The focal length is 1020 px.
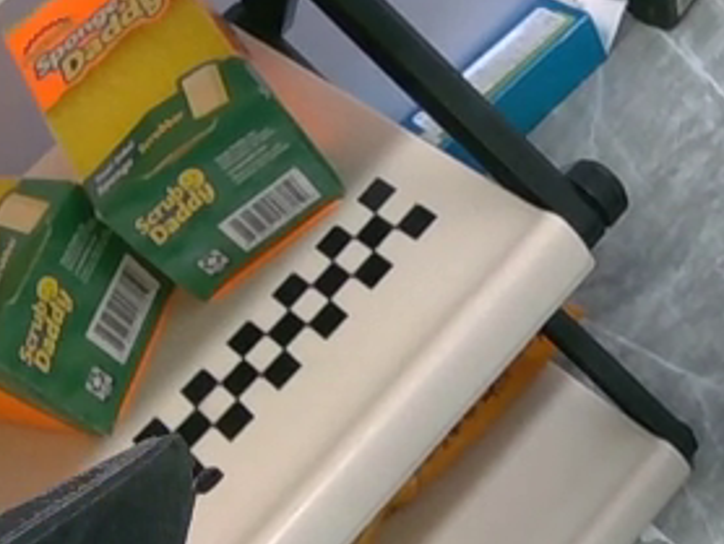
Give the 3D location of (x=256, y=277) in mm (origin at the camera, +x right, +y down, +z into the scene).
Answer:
(-39, 3, 405)

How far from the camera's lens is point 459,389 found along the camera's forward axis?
1.137 feet

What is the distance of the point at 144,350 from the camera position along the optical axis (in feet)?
1.327

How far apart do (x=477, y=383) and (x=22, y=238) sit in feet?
0.530

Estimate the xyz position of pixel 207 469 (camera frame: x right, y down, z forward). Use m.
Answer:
(-0.053, 0.069, 0.364)

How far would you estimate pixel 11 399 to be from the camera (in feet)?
1.224

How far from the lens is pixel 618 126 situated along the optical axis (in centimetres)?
66.3

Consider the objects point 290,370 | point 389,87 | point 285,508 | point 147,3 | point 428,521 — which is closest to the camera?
point 285,508

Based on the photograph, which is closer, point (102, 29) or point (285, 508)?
point (285, 508)

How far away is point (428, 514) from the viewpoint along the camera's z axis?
1.780 feet

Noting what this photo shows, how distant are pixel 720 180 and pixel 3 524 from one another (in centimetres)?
56.2

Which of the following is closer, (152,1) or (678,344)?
(152,1)

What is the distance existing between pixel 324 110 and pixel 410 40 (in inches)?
3.36

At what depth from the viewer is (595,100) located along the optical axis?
0.683 metres

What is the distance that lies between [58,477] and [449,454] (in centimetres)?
21.4

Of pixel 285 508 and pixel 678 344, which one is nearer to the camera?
pixel 285 508

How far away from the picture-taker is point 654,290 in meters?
0.585

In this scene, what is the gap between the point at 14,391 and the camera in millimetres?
362

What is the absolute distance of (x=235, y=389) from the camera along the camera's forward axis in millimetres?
379

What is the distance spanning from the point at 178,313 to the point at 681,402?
0.281 meters

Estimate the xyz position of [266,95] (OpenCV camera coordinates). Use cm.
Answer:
(-3.1, -5.9, 35.9)

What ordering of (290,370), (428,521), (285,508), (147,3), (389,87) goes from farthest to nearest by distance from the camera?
1. (389,87)
2. (428,521)
3. (147,3)
4. (290,370)
5. (285,508)

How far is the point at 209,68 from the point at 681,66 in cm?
40.3
